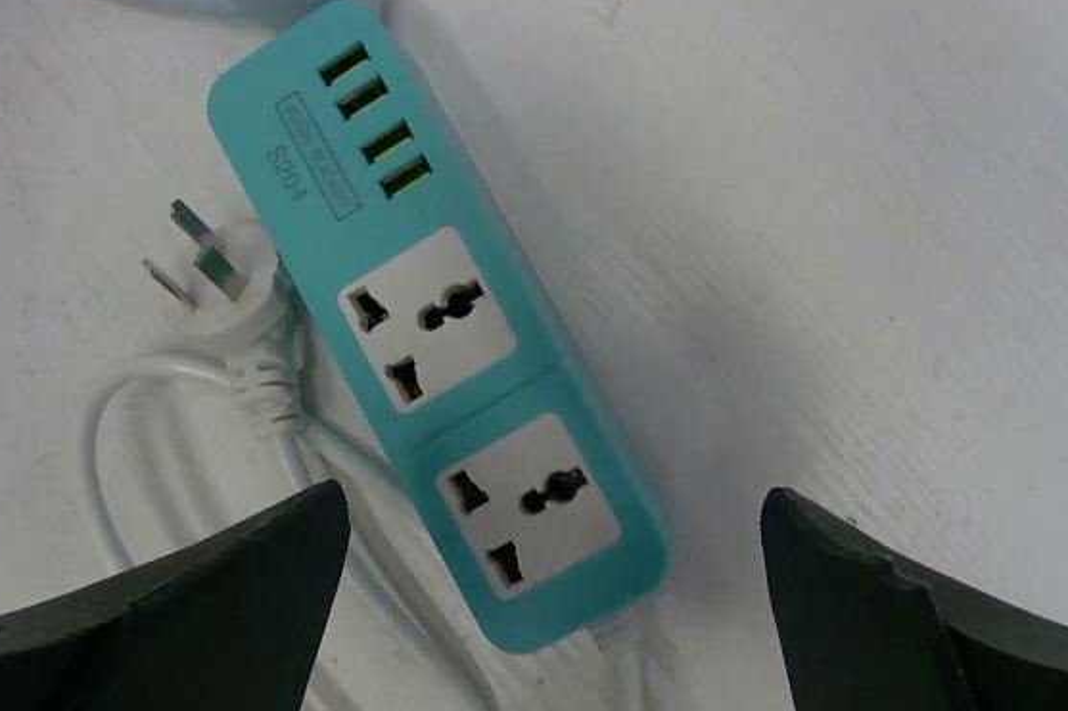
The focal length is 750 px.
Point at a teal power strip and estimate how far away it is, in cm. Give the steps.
Location: (491, 418)
Edges: (283, 35), (599, 618)
Size in the image = sqrt((599 - 283)^2 + (618 - 35)^2) = 663 px
Actual size ≈ 15.6 cm
Distance = focal length * actual size / size in the image = 750 * 15.6 / 663 = 17.6 cm
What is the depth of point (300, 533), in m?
0.128
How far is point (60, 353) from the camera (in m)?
0.225
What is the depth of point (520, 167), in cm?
20.3
